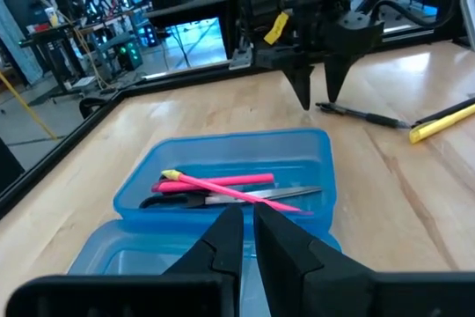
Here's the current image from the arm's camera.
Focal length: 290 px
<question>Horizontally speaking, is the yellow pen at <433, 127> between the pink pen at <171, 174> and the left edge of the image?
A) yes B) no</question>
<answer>B)</answer>
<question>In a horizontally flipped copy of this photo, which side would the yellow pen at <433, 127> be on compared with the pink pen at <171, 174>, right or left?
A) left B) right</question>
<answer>A)</answer>
